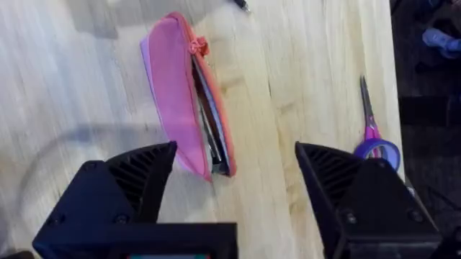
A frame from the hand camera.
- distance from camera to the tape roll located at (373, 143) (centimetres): 52
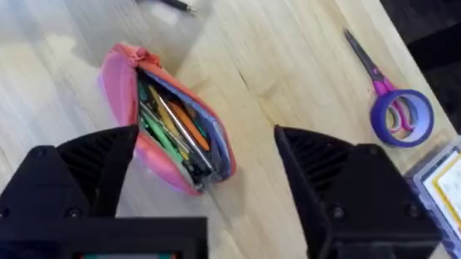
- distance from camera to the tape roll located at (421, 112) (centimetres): 51
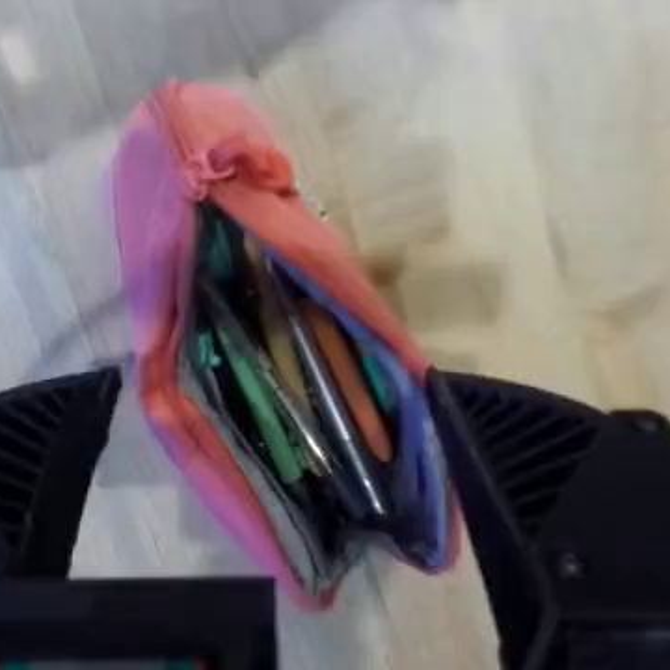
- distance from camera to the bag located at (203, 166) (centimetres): 22
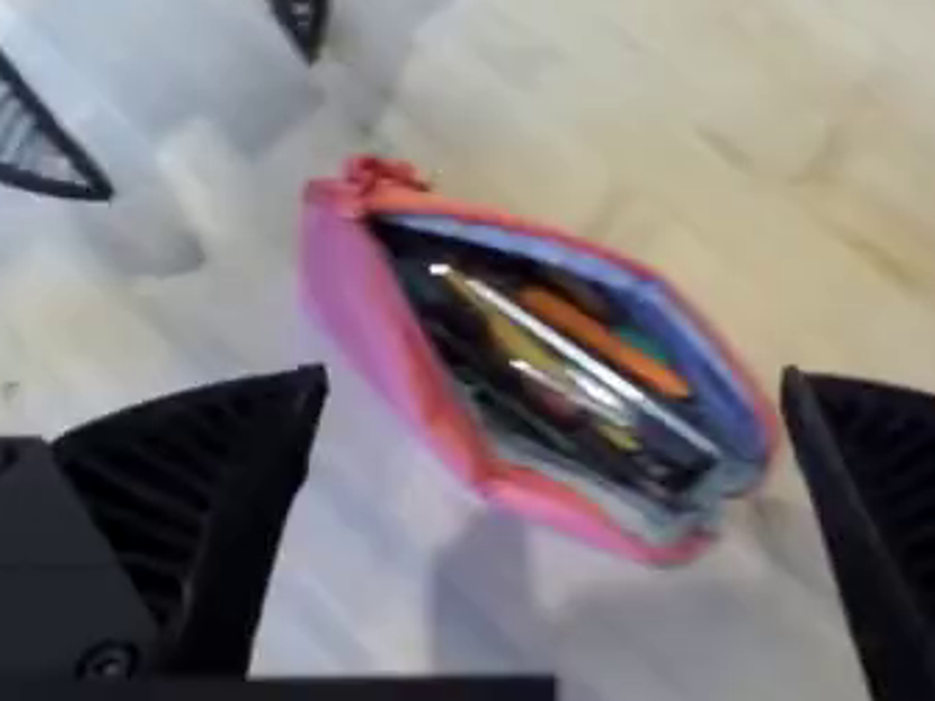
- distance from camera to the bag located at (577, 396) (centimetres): 43
